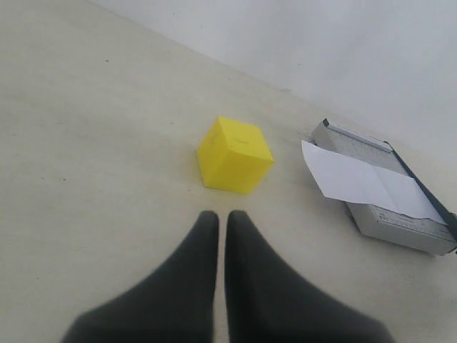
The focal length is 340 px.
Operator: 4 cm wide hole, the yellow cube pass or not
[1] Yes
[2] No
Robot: [2] No
